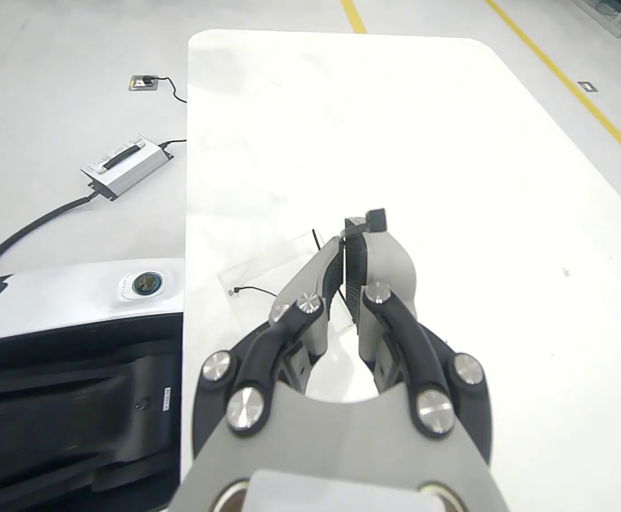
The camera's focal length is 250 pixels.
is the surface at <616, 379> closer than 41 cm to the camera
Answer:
Yes
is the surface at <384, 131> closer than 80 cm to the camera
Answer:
Yes
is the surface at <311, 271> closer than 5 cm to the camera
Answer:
No
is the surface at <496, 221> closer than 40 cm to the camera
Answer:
Yes
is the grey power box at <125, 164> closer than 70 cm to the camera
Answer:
No
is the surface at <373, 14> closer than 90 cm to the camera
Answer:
No
